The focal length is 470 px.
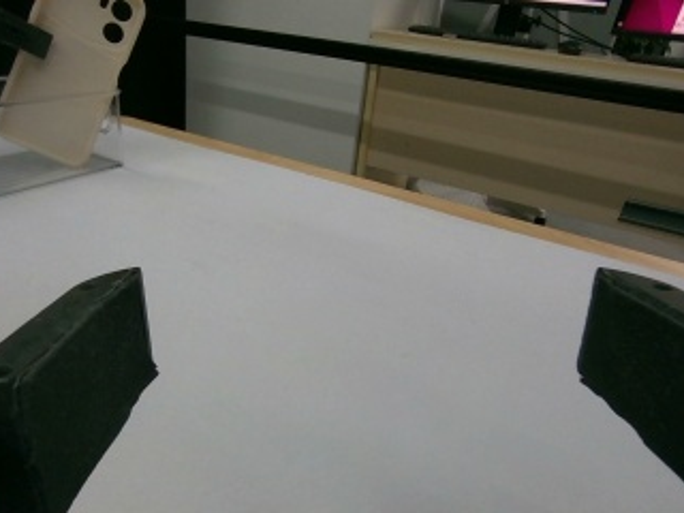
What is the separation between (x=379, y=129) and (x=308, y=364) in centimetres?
138.7

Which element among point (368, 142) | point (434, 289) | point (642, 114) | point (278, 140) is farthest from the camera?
point (278, 140)

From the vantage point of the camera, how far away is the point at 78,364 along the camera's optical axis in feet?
0.213

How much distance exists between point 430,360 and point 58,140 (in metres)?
0.366

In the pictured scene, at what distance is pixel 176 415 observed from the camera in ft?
0.641

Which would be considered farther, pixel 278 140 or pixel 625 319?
pixel 278 140

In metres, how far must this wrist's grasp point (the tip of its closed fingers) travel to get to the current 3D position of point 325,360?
0.135

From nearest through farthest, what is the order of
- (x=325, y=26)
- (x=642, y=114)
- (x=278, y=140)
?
(x=642, y=114), (x=325, y=26), (x=278, y=140)

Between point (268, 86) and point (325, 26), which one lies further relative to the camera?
point (268, 86)

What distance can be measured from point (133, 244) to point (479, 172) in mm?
1288

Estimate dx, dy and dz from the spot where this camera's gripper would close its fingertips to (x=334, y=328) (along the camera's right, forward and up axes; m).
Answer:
(-0.008, 0.151, -0.034)

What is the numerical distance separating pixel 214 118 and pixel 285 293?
165.2 centimetres

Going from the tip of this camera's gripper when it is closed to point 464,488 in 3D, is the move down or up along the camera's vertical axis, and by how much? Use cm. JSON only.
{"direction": "down", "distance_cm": 8.4}

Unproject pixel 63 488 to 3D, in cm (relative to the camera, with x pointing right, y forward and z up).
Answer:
(-3.9, 6.2, -3.2)

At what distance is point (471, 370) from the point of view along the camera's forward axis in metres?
0.246

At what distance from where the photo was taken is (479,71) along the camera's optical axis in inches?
40.99

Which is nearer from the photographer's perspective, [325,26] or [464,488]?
[464,488]

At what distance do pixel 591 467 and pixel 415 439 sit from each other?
0.074 meters

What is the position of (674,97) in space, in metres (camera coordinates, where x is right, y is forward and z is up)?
(0.631, 0.905, 0.303)

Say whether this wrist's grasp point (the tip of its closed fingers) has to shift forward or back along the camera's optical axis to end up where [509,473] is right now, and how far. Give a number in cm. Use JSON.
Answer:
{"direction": "forward", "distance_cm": 7.8}

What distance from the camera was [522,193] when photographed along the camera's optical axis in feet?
4.655

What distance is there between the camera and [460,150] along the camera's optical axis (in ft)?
4.742

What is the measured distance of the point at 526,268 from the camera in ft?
1.183

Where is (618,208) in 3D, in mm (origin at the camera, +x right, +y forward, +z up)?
(765, 1314, 133)

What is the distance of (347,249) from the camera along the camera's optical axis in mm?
355

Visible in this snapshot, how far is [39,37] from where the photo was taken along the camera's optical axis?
37.9 cm

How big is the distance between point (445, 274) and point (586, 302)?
9.7 centimetres
